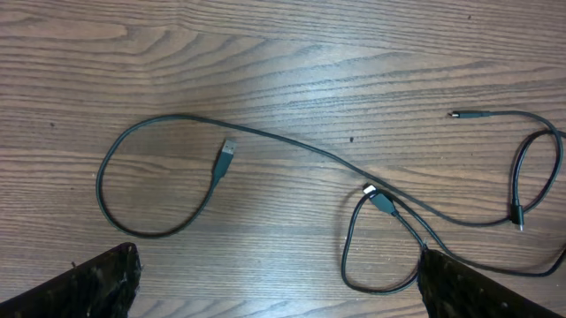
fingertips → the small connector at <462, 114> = 30 centimeters.
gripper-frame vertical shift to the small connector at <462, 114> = 2 centimeters down.
